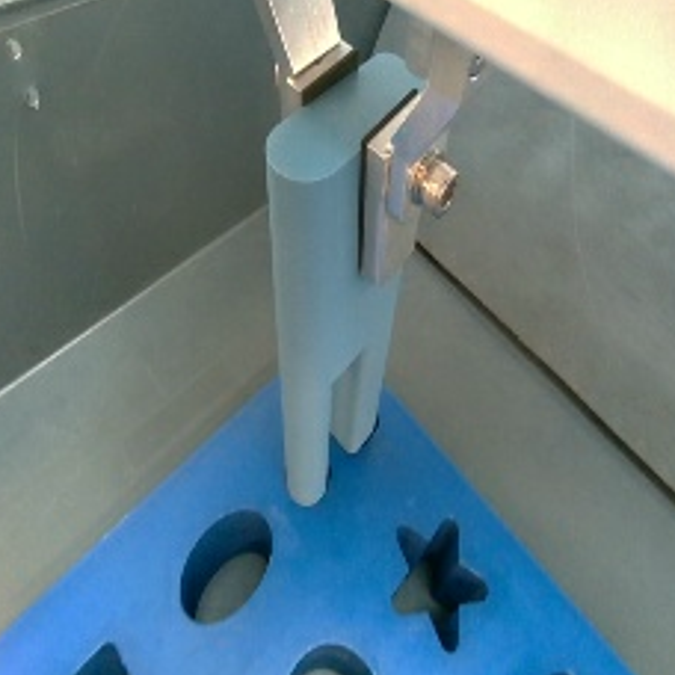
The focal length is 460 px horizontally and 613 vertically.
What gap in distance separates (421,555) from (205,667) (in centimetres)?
11.1

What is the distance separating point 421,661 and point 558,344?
0.680 feet

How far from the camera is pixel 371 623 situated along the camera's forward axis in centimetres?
20.8

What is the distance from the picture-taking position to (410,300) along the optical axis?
36.5cm

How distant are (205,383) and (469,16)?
27.1cm

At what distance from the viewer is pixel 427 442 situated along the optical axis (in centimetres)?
25.3

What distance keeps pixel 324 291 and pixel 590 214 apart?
0.880 ft

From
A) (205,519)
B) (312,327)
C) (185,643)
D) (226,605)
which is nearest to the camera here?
(312,327)

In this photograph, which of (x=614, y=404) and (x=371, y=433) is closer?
(x=371, y=433)

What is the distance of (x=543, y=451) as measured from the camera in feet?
1.035

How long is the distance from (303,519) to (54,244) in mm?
205

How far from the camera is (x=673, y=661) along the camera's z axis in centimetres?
26.3

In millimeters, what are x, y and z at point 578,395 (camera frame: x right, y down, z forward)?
(171, 31, 330)

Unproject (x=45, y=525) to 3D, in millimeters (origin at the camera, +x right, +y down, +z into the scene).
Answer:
(-165, 80, 258)

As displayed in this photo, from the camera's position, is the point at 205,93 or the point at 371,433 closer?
the point at 371,433

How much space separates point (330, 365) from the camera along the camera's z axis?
0.163 meters

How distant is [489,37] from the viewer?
72 mm

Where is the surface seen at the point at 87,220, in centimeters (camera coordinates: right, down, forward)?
(-16.3, -5.7, 29.5)

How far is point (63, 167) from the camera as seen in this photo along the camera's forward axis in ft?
0.897

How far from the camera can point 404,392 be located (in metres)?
0.326

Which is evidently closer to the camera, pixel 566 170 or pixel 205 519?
pixel 205 519

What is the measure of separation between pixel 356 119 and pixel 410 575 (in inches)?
8.25

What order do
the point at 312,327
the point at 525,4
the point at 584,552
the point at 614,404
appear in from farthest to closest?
1. the point at 614,404
2. the point at 584,552
3. the point at 312,327
4. the point at 525,4
